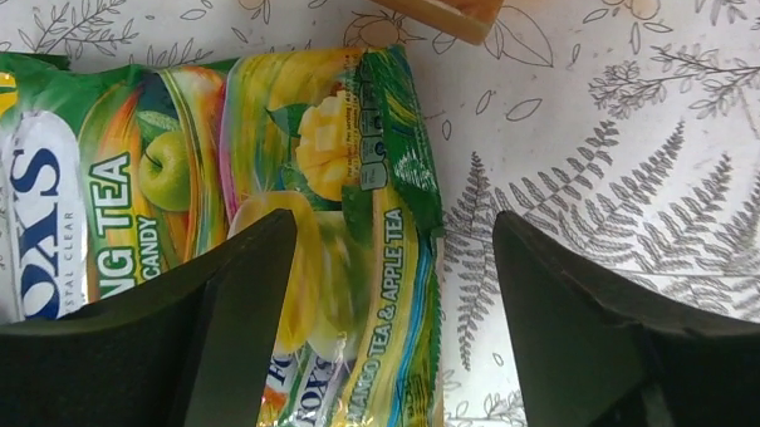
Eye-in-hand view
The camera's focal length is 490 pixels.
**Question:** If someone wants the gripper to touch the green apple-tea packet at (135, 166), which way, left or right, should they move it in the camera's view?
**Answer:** left

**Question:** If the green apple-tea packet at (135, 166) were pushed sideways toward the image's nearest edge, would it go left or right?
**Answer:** left

